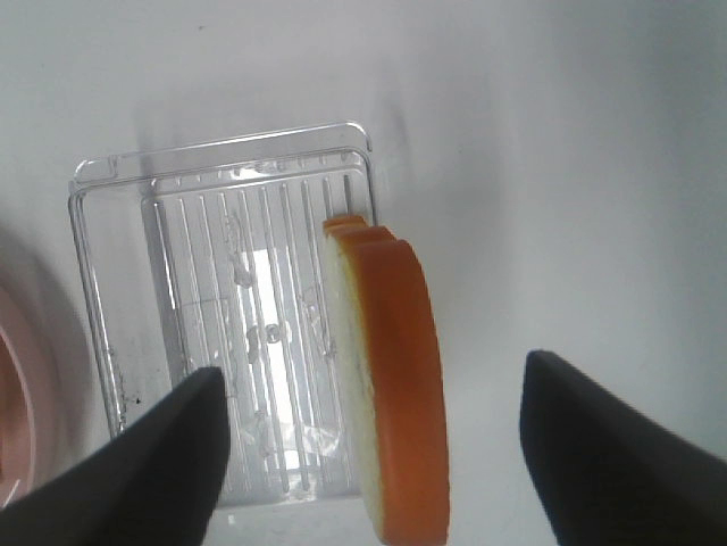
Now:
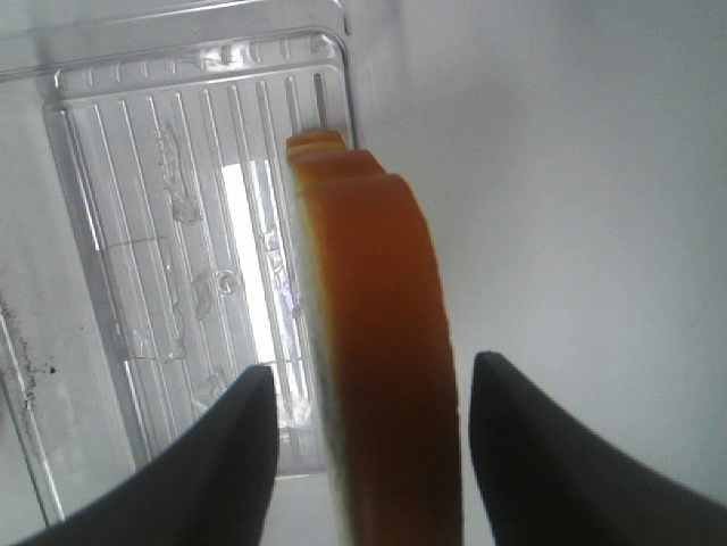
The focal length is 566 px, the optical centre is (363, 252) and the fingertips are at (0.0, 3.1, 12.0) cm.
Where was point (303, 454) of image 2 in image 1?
[332, 480]
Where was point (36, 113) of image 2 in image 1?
[136, 205]
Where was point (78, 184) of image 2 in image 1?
[163, 258]
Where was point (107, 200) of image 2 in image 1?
[184, 270]
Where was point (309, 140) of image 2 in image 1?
[340, 222]
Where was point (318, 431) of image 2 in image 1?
[344, 458]
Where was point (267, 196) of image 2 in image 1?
[306, 264]
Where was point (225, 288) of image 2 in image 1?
[271, 338]
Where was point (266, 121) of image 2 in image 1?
[307, 209]
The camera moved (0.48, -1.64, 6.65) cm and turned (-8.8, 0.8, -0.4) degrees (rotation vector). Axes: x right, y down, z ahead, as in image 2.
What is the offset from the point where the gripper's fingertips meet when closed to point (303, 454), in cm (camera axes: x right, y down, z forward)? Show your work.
Same point in image 1: (332, 480)
Lens distortion: small
With the camera's turn undone = (332, 480) rotated by (8.8, -0.8, 0.4) degrees = (324, 384)
Disparity in y = 384 - 454 = -70 px
Pixels from centre = 384 - 252 = 132 px
Depth = (focal length × move down - pixels from centre × move ahead) / disparity = (566 × (-1.64) - 132 × 6.65) / (-70) = (-928.24 - 877.8) / (-70) = -1806.04 / (-70) = 25.8 cm
Right of the camera = (x - centre x) × depth / focal length = (303 - 363) × 25.8 / 566 = -2.7 cm
Down from the camera = (y - centre y) × depth / focal length = (454 - 252) × 25.8 / 566 = 9.2 cm
Offset = (right, down, depth) - fingertips = (-2.7, 9.2, 25.8) - (0.0, 3.1, 12.0) = (-2.7, 6.1, 13.8) cm
Between the fingers? no
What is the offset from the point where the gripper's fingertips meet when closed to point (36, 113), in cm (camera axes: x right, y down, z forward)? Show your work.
Same point in image 1: (136, 205)
Lens distortion: small
With the camera's turn undone = (136, 205) rotated by (8.8, -0.8, 0.4) degrees = (122, 113)
Disparity in x = 122 - 36 = 86 px
Pixels from centre = 122 - 363 = -241 px
Depth = (focal length × move right - pixels from centre × move ahead) / disparity = (566 × 0.48 - (-241) × 6.65) / 86 = (271.68 - (-1602.65)) / 86 = 1874.33 / 86 = 21.8 cm
Right of the camera = (x - centre x) × depth / focal length = (36 - 363) × 21.8 / 566 = -12.6 cm
Down from the camera = (y - centre y) × depth / focal length = (113 - 252) × 21.8 / 566 = -5.4 cm
Offset = (right, down, depth) - fingertips = (-12.6, -5.4, 21.8) - (0.0, 3.1, 12.0) = (-12.6, -8.5, 9.8) cm
Between the fingers? no
